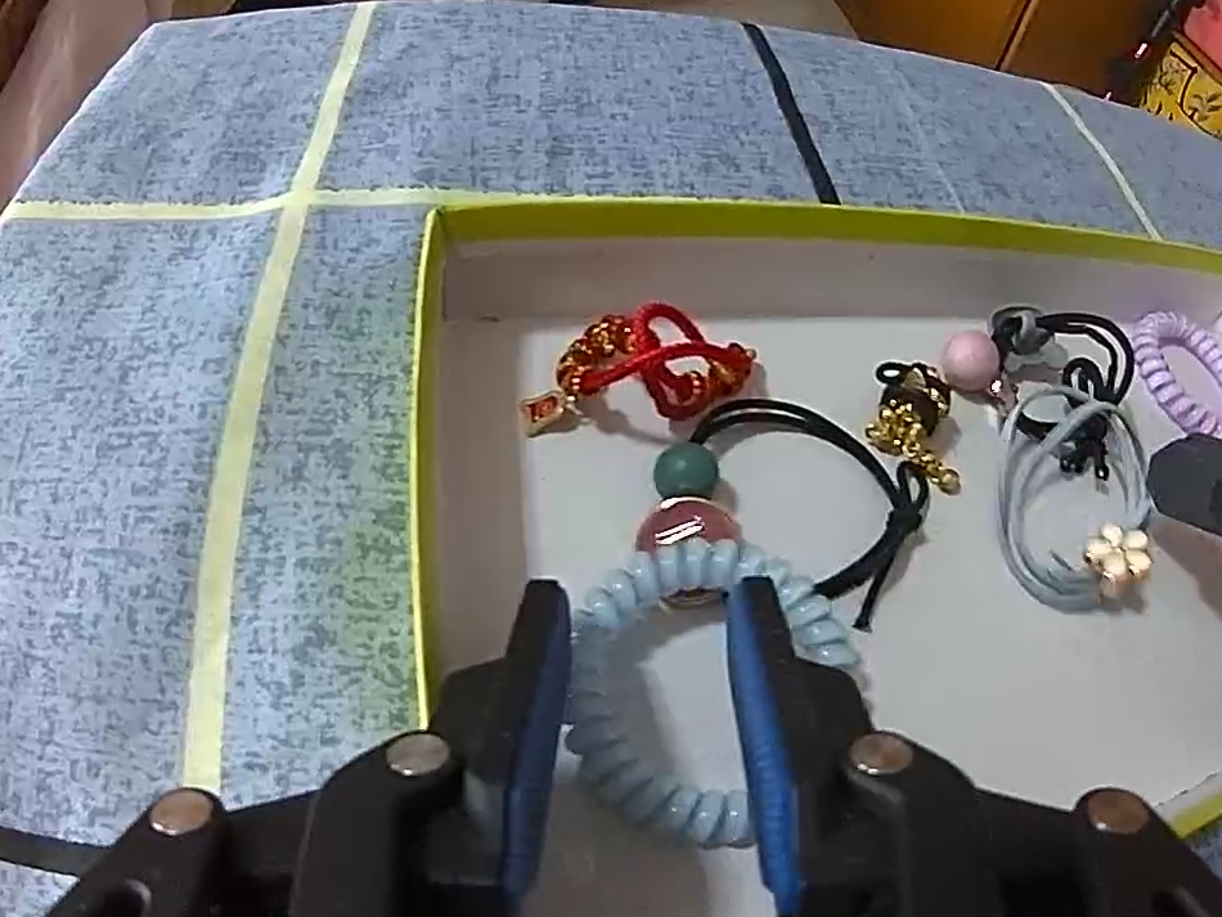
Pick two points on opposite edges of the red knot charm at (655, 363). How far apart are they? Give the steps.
Physical size ≈ 4.3 cm
Endpoints: (555, 368), (754, 359)
Apparent size = √((754 - 555)² + (368 - 359)²) = 199 px
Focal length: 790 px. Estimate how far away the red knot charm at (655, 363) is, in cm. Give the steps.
Distance = focal length · physical size / apparent size = 790 · 4.3 / 199 = 17.1 cm
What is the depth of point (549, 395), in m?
0.17
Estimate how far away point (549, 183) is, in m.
0.22
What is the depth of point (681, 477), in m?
0.15
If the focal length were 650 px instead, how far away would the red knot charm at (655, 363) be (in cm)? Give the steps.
Distance = focal length · physical size / apparent size = 650 · 4.3 / 199 = 14.0 cm
